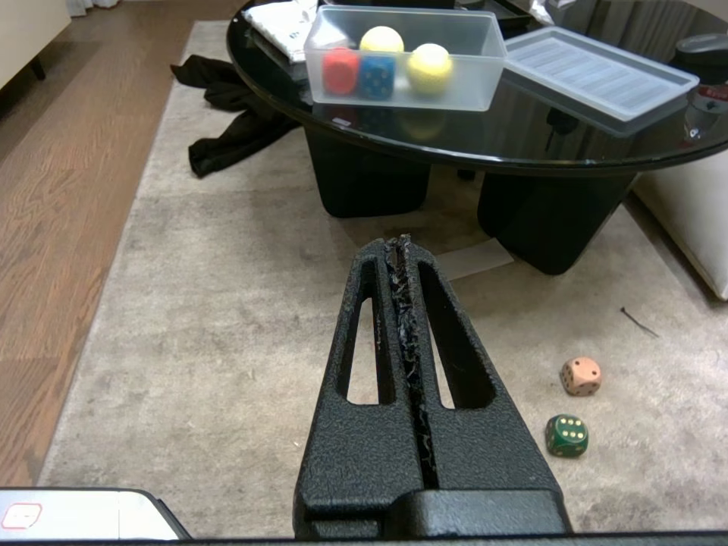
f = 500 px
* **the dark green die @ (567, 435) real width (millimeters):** 59
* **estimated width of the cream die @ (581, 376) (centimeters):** 6
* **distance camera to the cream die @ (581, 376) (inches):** 31
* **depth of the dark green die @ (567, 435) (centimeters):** 72
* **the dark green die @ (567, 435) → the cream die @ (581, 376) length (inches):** 5
